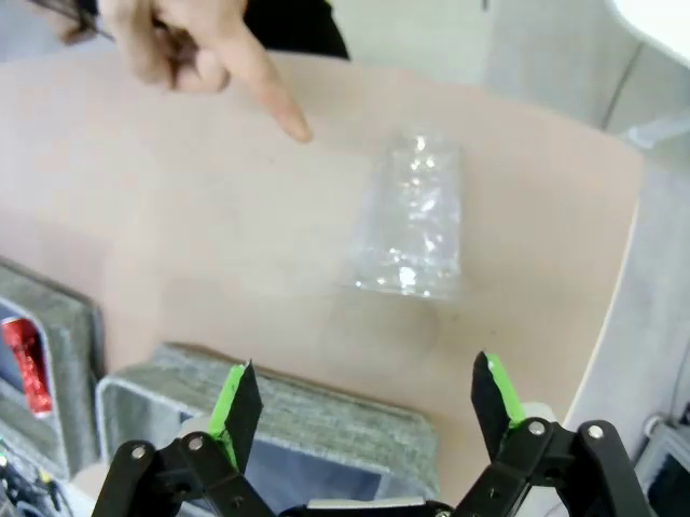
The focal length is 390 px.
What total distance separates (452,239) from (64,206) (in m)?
0.410

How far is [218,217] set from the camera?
32.9cm

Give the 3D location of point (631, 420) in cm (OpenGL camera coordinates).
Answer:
(103.6, -54.7, -105.8)

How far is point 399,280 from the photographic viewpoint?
305mm

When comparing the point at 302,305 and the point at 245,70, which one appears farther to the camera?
the point at 302,305

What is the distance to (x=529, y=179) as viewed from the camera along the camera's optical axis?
27.9 cm

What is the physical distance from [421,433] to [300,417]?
9.4 cm

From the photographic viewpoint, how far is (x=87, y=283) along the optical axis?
36.7 centimetres

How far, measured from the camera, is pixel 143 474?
0.080m

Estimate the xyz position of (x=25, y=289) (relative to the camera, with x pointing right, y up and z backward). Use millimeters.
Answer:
(-349, -24, -334)

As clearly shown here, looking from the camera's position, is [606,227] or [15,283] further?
[15,283]

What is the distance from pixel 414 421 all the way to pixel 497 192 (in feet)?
0.636

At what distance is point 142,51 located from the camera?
17.3 cm

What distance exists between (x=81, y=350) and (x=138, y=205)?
6.33 inches

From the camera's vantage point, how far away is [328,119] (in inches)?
11.93

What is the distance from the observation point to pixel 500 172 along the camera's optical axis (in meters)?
0.283

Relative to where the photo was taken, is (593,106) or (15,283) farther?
(593,106)
